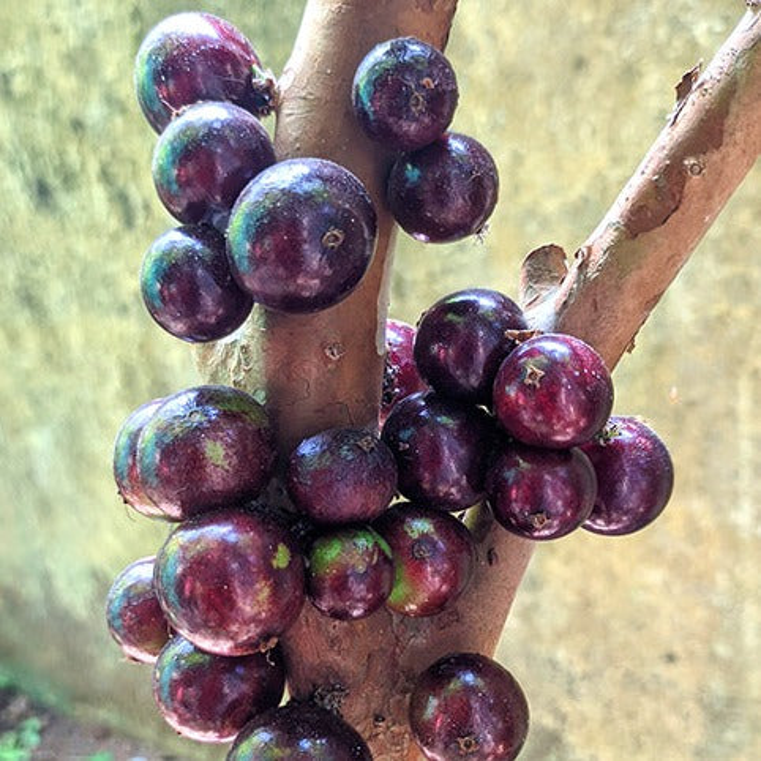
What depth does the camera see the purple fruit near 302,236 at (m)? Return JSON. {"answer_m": 0.23}
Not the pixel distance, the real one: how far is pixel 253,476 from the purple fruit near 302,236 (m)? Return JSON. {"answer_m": 0.04}
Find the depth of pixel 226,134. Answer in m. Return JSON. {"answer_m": 0.24}
